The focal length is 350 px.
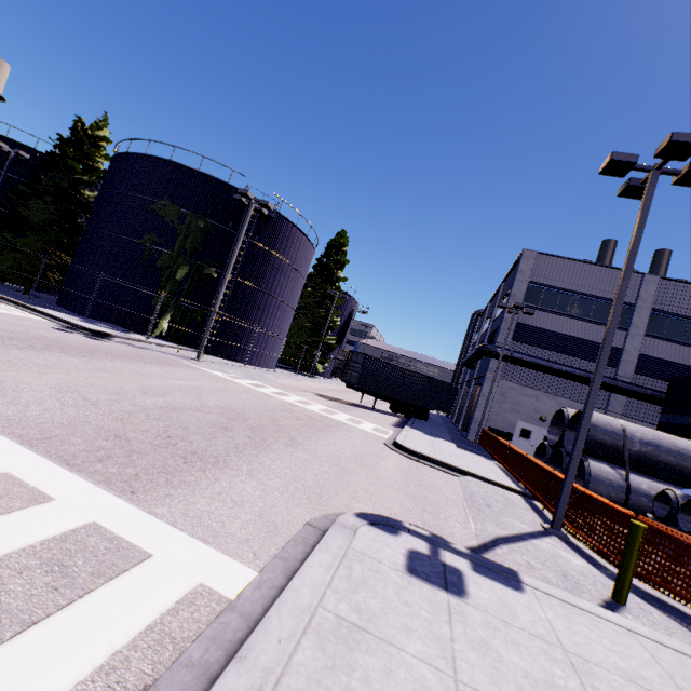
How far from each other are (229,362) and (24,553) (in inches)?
910

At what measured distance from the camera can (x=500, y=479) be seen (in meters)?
12.7

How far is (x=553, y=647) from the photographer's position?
3689mm

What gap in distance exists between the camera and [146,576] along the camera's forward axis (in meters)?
3.20

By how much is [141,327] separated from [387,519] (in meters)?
23.6

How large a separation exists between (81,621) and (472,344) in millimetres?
50646

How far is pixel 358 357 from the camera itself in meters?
24.6

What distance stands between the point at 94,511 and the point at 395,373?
76.5ft

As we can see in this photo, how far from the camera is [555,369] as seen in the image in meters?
23.6

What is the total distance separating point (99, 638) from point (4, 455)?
3.27 m

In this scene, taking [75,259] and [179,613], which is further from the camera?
[75,259]

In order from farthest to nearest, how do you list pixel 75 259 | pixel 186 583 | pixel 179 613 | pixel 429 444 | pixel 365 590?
pixel 75 259
pixel 429 444
pixel 365 590
pixel 186 583
pixel 179 613

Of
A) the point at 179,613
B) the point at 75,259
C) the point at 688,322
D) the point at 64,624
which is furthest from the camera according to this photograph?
the point at 75,259

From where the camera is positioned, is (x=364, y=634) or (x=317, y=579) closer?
(x=364, y=634)

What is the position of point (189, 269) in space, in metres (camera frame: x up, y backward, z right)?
(5.35, -24.30, -10.97)

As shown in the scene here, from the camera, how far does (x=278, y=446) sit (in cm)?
867

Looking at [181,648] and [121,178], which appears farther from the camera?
[121,178]

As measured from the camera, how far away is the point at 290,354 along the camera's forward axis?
40.1 meters

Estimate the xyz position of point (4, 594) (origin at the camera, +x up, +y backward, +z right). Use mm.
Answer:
(-1864, -2588, -2551)

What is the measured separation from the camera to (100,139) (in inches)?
1170

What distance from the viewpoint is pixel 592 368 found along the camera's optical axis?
24.4m

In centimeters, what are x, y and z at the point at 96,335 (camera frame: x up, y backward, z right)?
(51, -1719, -1238)

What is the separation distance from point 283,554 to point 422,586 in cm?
167
